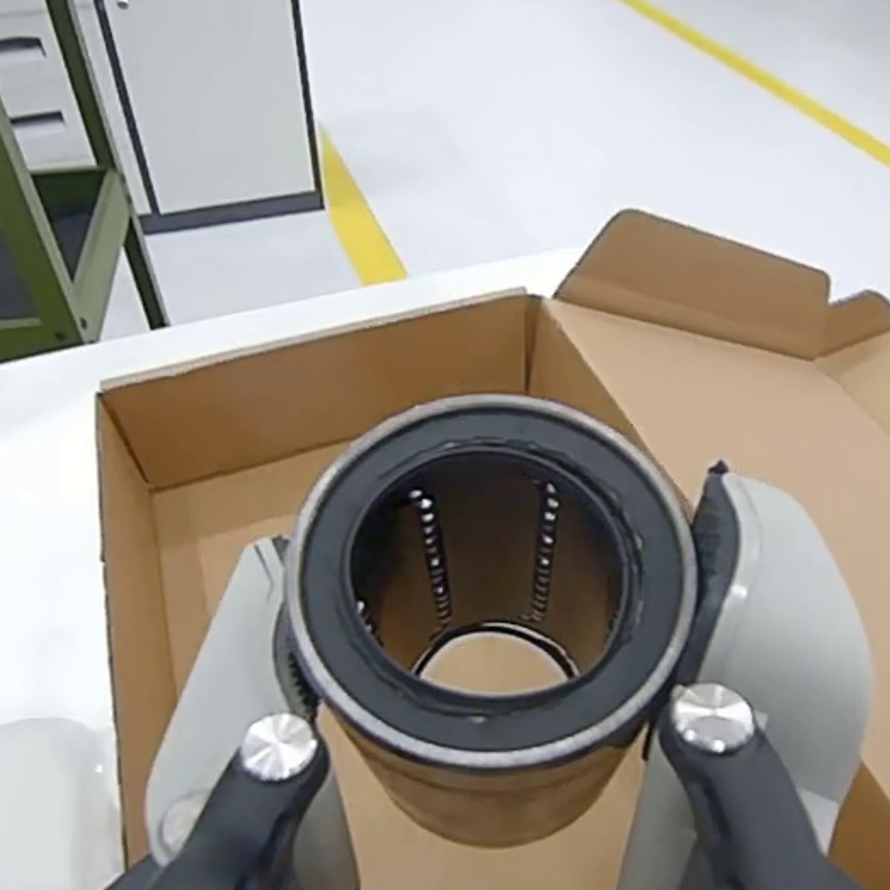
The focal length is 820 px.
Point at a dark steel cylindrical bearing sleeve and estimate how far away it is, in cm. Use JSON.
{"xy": [524, 519], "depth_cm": 12.4}
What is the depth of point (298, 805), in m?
0.08
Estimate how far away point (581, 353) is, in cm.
37.4
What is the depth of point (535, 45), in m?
2.58
